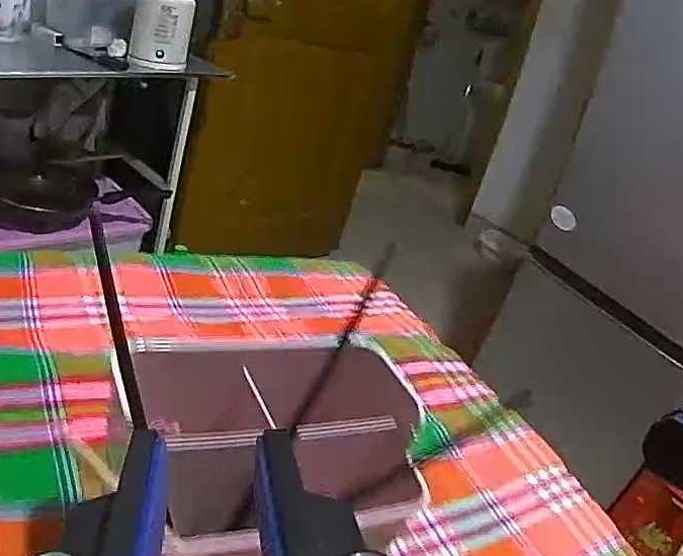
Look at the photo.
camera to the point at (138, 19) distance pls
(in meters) ~1.32 m
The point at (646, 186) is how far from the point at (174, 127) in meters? ~1.15 m
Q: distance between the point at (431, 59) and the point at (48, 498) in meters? ~3.83 m
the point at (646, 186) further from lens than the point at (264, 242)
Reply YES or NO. NO
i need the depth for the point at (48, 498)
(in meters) ~0.33 m
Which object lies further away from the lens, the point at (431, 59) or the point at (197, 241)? the point at (431, 59)
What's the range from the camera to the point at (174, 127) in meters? ~1.56 m
